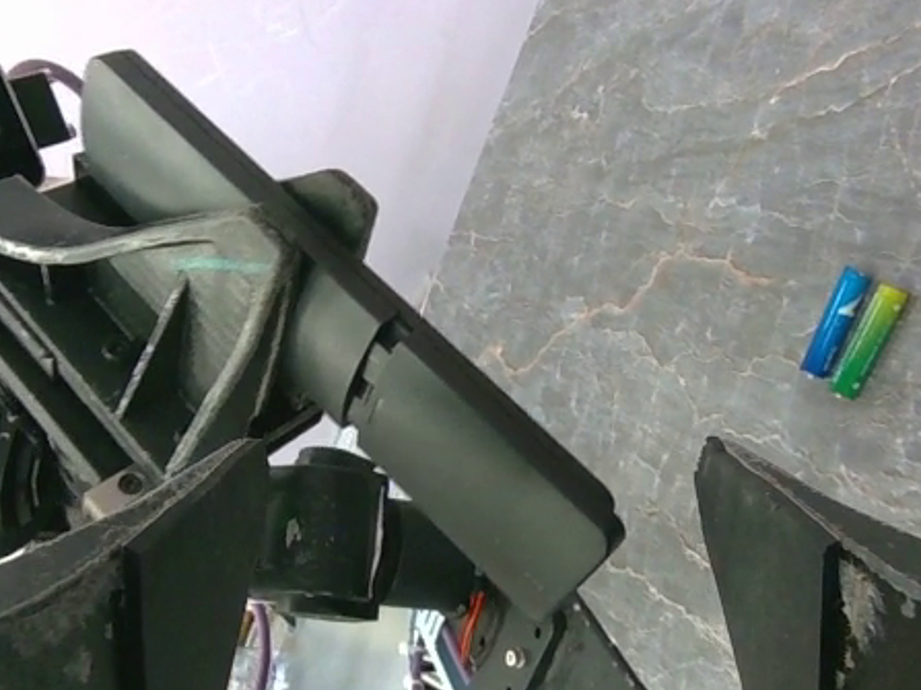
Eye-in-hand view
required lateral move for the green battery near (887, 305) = right
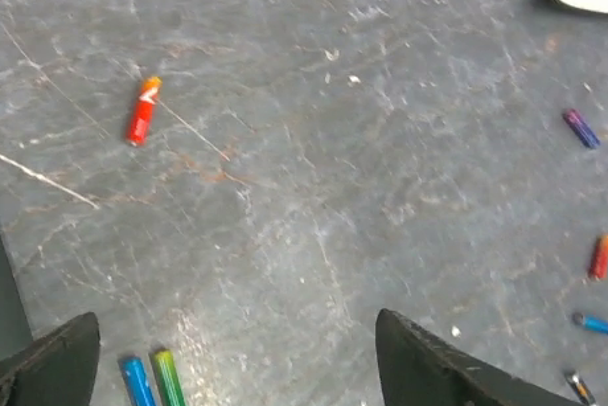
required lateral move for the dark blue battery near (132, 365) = left
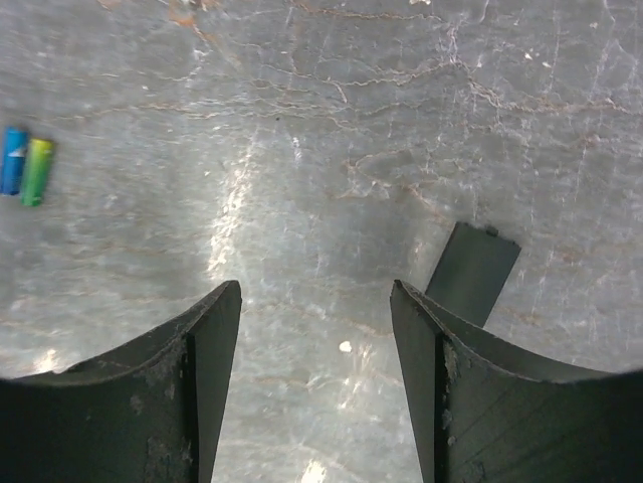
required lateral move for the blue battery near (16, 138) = left
